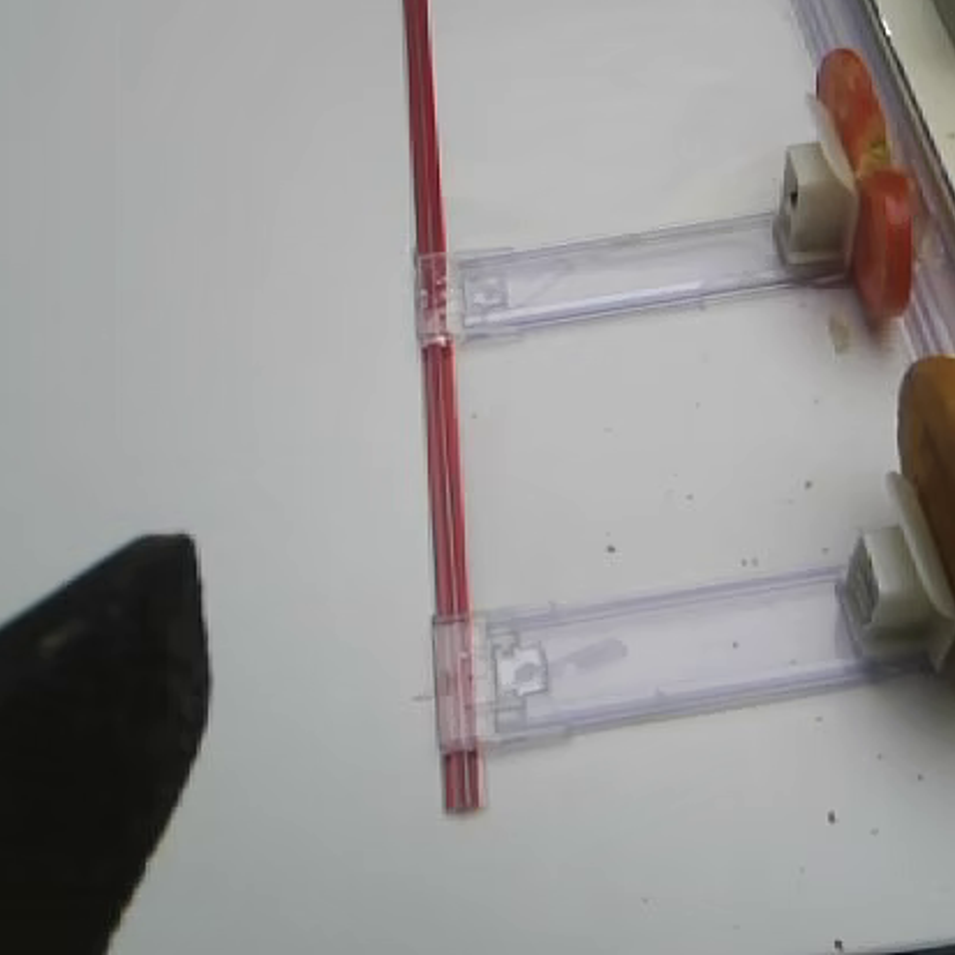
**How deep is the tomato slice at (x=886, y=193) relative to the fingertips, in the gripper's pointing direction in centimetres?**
23.7

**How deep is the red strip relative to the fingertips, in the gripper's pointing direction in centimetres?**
26.5

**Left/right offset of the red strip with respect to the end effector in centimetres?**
5.0 left

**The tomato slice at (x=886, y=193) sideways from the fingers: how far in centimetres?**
9.3 right

